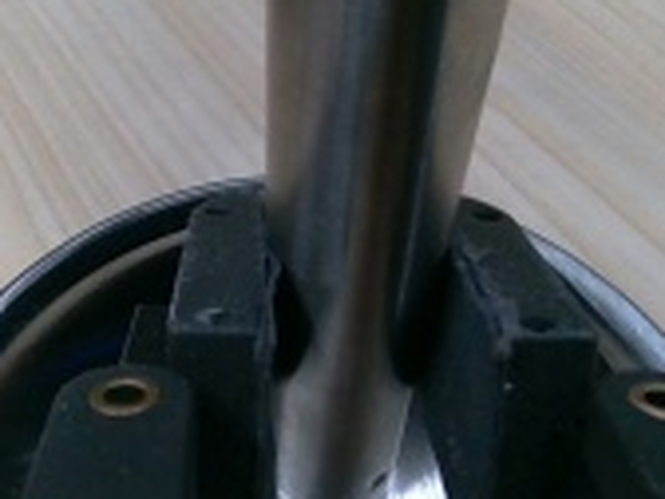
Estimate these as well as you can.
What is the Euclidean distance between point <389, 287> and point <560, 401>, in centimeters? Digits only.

1.8

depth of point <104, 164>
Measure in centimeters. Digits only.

19.0

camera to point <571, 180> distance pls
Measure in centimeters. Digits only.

19.8

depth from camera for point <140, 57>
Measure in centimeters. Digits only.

21.3

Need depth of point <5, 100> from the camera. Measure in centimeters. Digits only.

20.1

